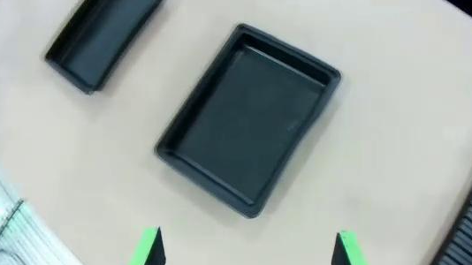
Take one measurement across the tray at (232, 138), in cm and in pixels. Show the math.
Physical size: about 18.8 cm
Opposite edges: (203, 187), (289, 46)
Apparent size = sqrt((289 - 203)^2 + (187 - 46)^2) = 165 px
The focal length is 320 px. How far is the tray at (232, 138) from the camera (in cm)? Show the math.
Depth = focal length * physical size / apparent size = 320 * 18.8 / 165 = 36.5 cm
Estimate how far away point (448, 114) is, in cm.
33.4
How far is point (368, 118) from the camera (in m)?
0.35
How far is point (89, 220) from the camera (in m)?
0.38
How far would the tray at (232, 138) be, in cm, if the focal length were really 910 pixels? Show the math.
Depth = focal length * physical size / apparent size = 910 * 18.8 / 165 = 103.7 cm
